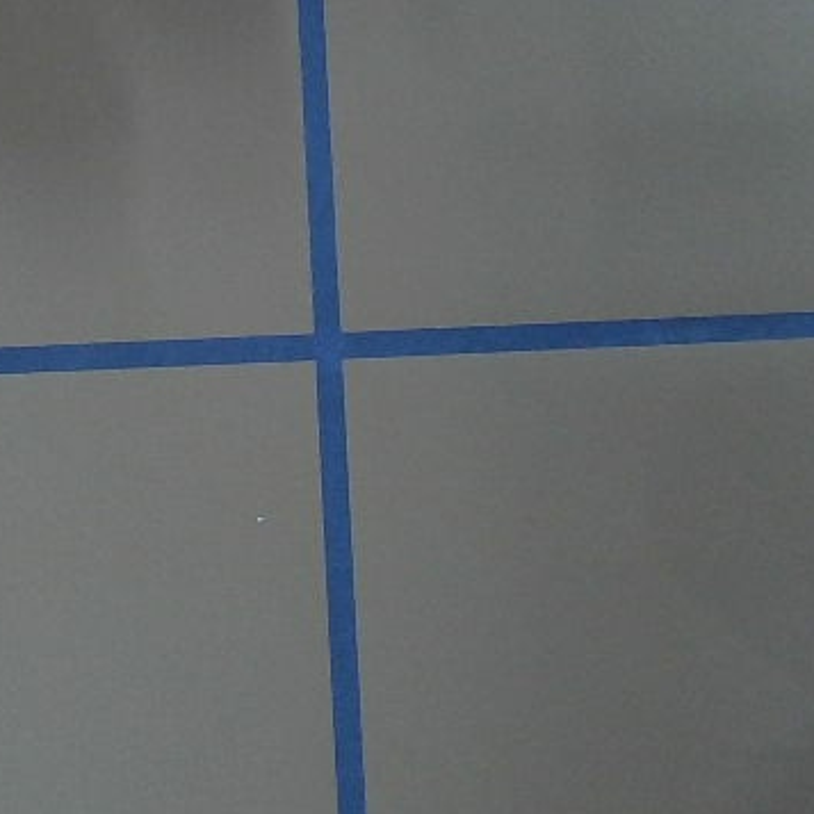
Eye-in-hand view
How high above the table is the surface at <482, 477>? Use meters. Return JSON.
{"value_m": 0.000}
